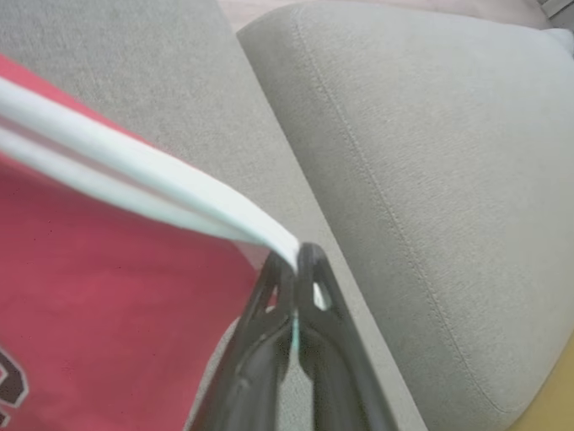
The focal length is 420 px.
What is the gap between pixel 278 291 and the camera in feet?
0.283

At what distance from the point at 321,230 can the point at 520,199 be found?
0.368 m

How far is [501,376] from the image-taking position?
43.1cm

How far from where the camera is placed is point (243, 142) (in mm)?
295

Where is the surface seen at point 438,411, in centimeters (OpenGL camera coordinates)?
(16.2, -20.9, -43.6)

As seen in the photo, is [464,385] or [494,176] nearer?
[464,385]

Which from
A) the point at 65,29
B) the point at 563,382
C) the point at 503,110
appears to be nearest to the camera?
the point at 65,29

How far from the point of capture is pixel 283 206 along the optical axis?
29.6cm

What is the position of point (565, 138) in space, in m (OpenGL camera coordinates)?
(0.525, 0.145, -0.775)

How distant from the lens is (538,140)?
0.672m

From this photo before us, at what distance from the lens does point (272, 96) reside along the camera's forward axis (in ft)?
1.519

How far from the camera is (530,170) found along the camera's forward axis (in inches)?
23.93

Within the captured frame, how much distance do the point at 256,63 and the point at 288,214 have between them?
248 mm

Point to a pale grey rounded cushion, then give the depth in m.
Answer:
[468,164], 0.500 m

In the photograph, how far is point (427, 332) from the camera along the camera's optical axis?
1.396ft

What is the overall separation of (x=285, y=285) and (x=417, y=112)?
446mm

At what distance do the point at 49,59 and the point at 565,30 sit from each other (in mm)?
1637

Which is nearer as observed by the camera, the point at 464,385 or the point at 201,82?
the point at 201,82
